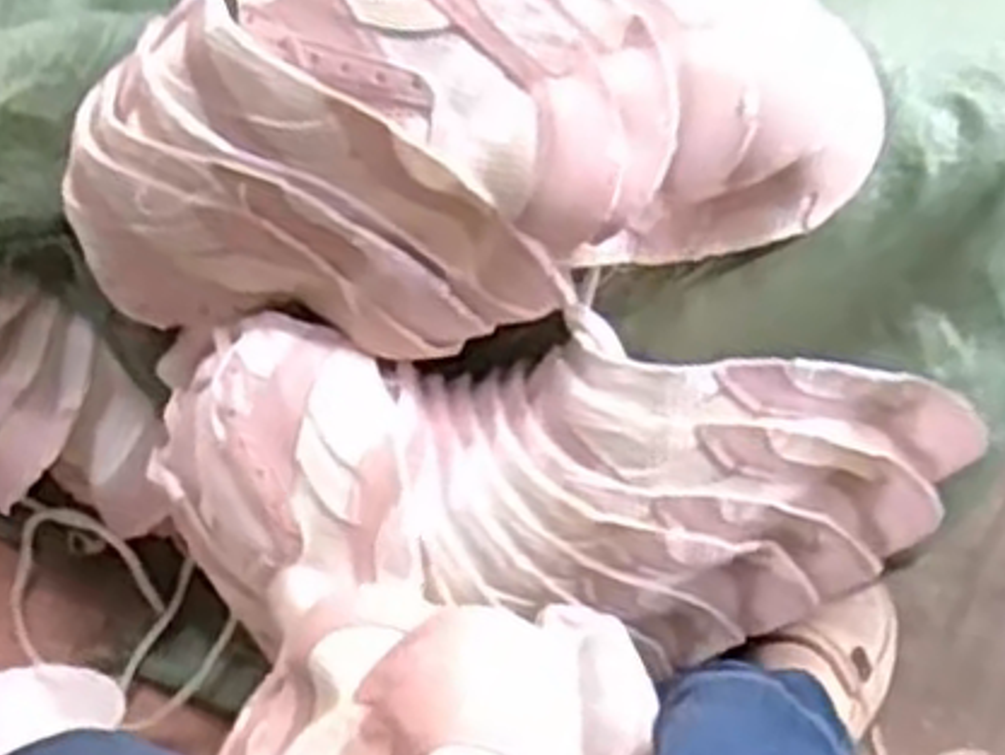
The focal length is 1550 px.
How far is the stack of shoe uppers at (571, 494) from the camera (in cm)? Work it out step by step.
Endpoints: (154, 467), (943, 520)
True span ≈ 38.5 cm
Span in pixels = √((943 − 154)² + (520 − 467)²) = 791 px
Distance from the camera = focal length × true span / span in pixels = 1550 × 38.5 / 791 = 75.4 cm
